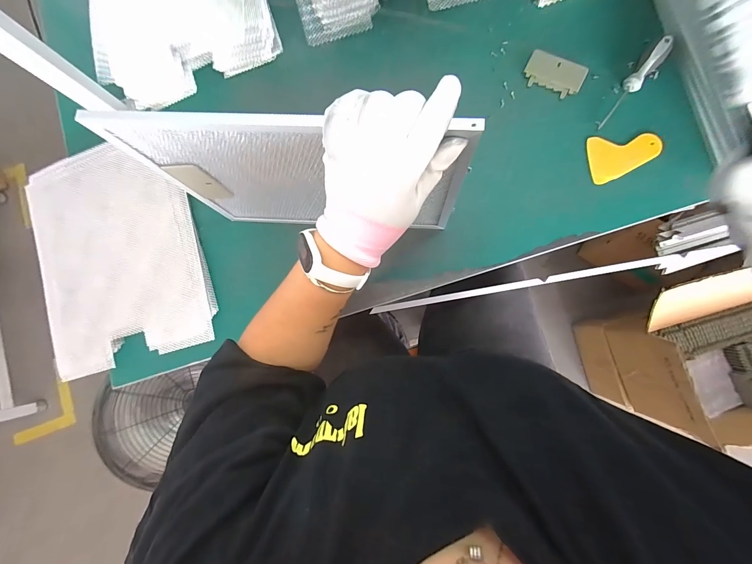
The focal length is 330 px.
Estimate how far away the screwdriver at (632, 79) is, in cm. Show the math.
Edge pixels: (673, 39), (598, 124)
Physical size parallel to the image plane: about 16.6 cm
Size in pixels = sqrt((673 - 598)^2 + (124 - 39)^2) = 113 px
Depth = focal length * physical size / size in pixels = 330 * 16.6 / 113 = 48.5 cm
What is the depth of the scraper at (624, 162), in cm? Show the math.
Edge pixels: (586, 156), (662, 150)
Physical size parallel to the image plane: about 11.2 cm
Size in pixels = sqrt((662 - 586)^2 + (156 - 150)^2) = 76 px
Depth = focal length * physical size / size in pixels = 330 * 11.2 / 76 = 48.6 cm
